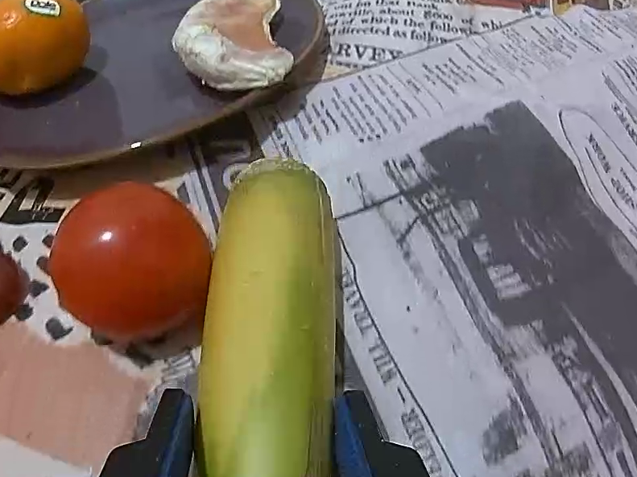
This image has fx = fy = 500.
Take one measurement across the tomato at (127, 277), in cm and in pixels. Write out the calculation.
Actual size ≈ 4.8 cm
Edges: (117, 344), (143, 182)
Size in the image = √((143 − 117)² + (344 − 182)²) = 164 px
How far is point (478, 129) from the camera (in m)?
0.18
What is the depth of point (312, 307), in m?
0.12
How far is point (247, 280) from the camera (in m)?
0.12
